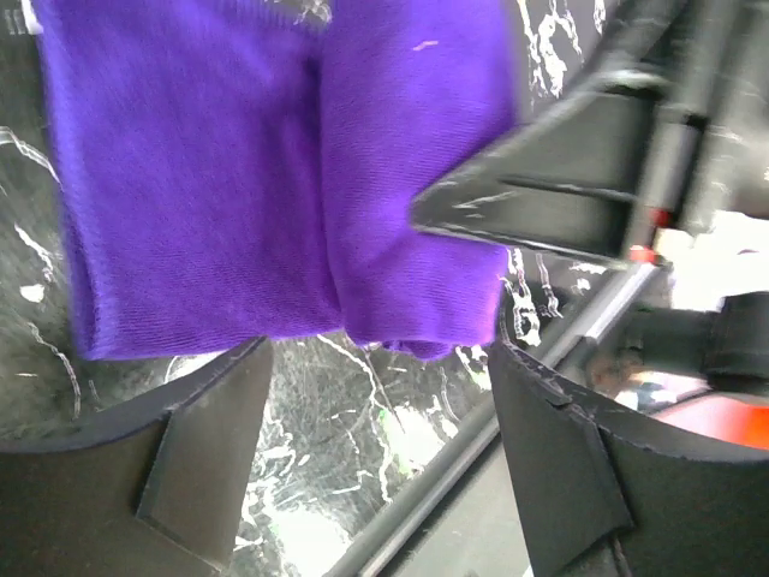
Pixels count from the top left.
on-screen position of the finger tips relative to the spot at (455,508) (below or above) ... Above.
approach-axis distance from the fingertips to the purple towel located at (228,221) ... 7.4 centimeters.
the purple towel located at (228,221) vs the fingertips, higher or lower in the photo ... Higher.
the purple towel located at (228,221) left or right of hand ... Left.
